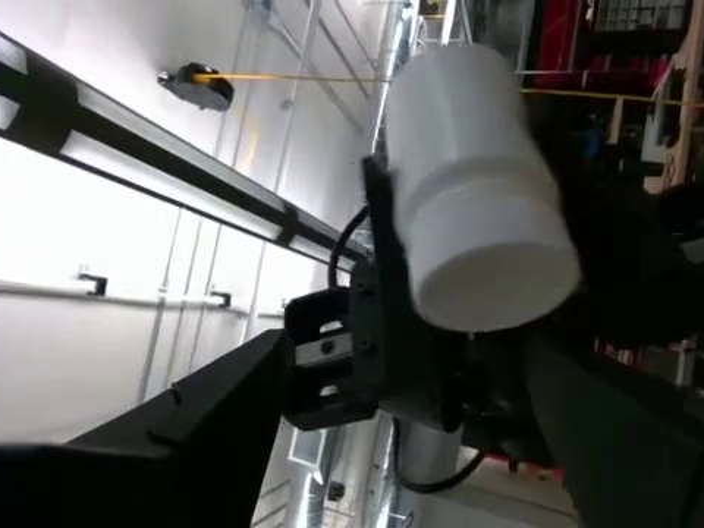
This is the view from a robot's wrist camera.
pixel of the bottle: (480, 184)
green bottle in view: no
